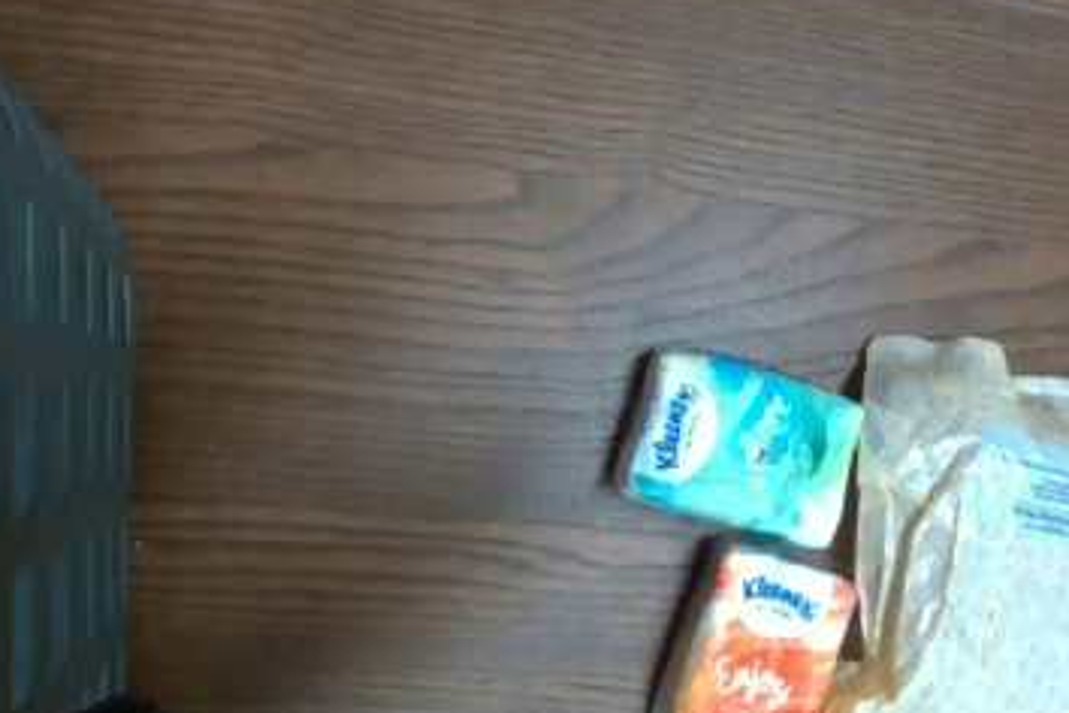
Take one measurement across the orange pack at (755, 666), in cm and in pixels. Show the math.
Actual span ≈ 5.3 cm
Opposite edges: (681, 646), (826, 687)
Apparent span = √((826 − 681)² + (687 − 646)²) = 151 px
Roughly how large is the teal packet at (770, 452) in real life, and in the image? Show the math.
Actual span ≈ 7.5 cm
Opposite edges: (634, 417), (847, 473)
Apparent span = √((847 − 634)² + (473 − 417)²) = 220 px
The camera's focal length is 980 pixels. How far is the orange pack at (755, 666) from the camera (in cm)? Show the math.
Distance from the camera = focal length × actual span / apparent span = 980 × 5.3 / 151 = 34.4 cm
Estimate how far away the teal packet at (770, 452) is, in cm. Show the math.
Distance from the camera = focal length × actual span / apparent span = 980 × 7.5 / 220 = 33.4 cm
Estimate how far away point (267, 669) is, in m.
0.33
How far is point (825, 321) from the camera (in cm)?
36.4
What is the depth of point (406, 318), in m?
0.33
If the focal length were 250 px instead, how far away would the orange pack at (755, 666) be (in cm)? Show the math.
Distance from the camera = focal length × actual span / apparent span = 250 × 5.3 / 151 = 8.8 cm
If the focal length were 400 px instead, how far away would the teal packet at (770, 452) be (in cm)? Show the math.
Distance from the camera = focal length × actual span / apparent span = 400 × 7.5 / 220 = 13.6 cm
